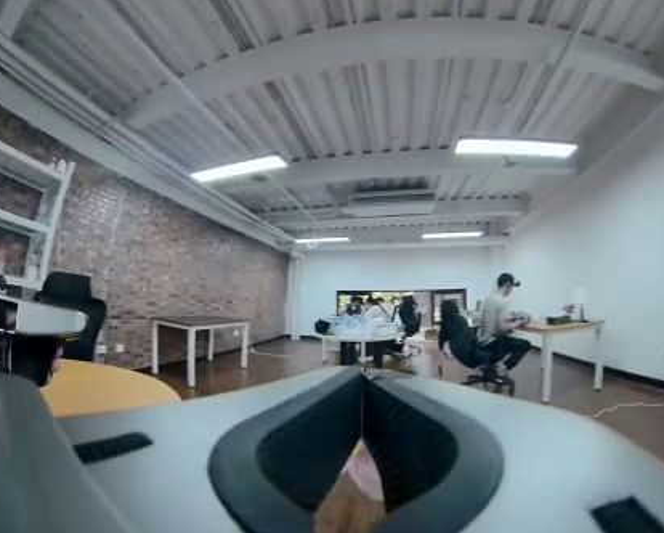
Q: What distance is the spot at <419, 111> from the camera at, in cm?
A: about 199.6 cm
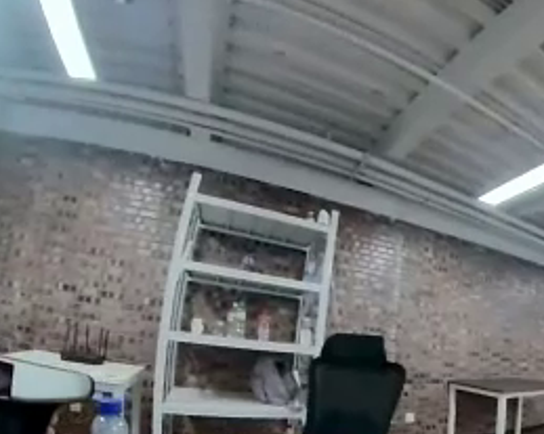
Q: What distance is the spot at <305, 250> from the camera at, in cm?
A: about 266.9 cm
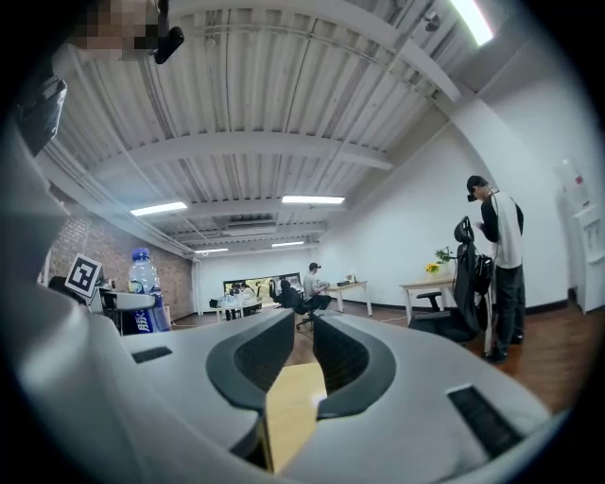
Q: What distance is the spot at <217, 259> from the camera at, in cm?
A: about 480.8 cm
